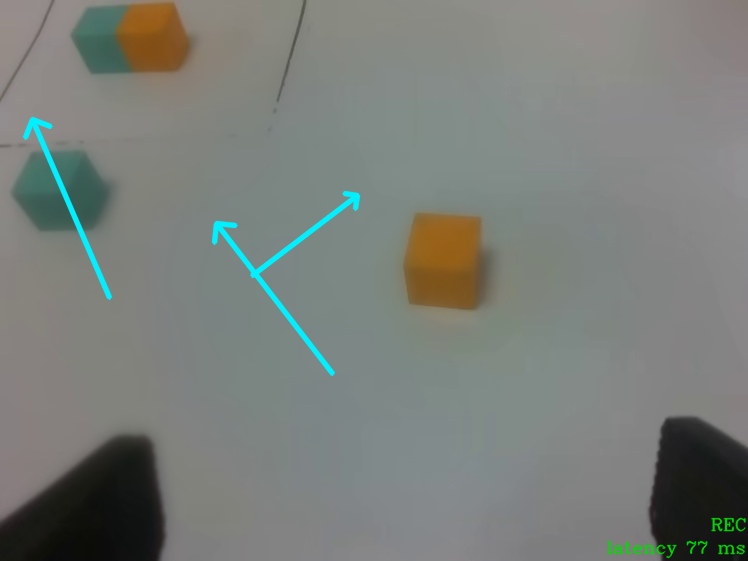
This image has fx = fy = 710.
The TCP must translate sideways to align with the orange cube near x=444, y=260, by 0.044 meters to the right.
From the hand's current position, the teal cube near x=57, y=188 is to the left.
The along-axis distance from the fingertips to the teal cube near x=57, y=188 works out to 0.366 meters.
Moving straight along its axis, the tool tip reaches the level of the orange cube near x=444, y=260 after 0.267 meters.
